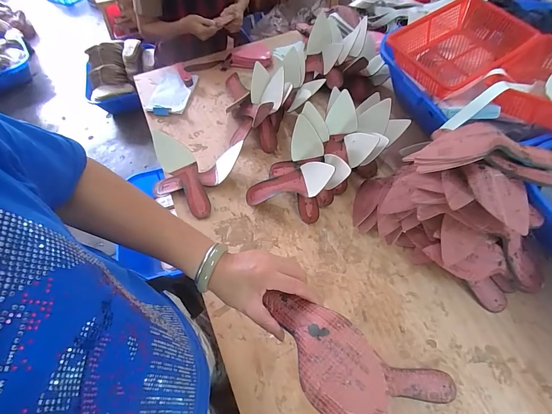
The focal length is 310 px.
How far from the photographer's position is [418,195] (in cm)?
62.2

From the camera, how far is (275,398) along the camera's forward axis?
568 mm

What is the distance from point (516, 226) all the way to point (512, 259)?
4.39 inches

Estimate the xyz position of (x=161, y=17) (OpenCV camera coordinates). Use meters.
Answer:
(-0.420, -0.695, 1.131)

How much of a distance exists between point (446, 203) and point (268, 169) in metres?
0.455

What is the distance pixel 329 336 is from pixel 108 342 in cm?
21.6

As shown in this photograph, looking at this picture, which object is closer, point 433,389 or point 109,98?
point 433,389

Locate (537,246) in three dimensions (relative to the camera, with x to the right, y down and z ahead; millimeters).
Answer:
(560, 85, 661)

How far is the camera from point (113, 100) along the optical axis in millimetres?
2014

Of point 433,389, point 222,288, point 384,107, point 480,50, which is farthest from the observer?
point 480,50

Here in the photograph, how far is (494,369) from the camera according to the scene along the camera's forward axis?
580 millimetres

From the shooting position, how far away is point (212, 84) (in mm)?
1113

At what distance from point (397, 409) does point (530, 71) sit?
0.913m

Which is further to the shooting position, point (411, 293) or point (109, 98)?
point (109, 98)

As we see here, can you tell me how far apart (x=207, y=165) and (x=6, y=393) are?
0.761 metres

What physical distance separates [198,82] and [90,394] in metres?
1.091

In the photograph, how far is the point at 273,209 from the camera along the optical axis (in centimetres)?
79.4

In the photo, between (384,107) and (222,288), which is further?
(384,107)

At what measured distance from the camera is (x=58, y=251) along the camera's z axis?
0.202 meters

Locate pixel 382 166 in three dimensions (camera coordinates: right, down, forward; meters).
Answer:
(0.298, -0.115, 0.862)

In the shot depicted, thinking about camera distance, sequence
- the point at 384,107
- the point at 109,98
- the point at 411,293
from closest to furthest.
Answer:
1. the point at 411,293
2. the point at 384,107
3. the point at 109,98

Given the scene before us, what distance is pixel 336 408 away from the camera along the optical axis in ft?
1.033

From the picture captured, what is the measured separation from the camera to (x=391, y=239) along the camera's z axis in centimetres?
72.5
